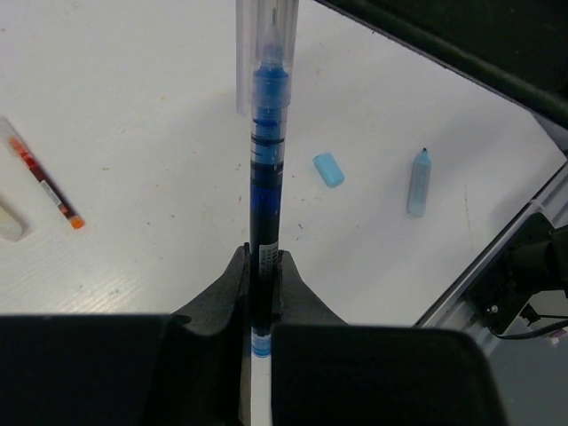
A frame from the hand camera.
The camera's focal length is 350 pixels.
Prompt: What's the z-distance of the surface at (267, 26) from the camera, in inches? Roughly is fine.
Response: ~4 inches.

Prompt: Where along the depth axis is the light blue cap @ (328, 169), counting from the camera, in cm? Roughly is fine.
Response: ~43 centimeters.

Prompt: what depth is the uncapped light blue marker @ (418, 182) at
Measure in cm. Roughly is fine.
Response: ~48 centimeters.

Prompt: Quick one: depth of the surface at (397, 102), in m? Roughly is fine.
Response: ~0.51 meters.

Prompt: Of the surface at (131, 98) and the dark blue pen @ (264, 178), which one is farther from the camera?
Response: The surface at (131, 98).

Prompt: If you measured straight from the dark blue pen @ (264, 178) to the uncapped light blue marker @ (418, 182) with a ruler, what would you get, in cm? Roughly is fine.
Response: ~42 centimeters.

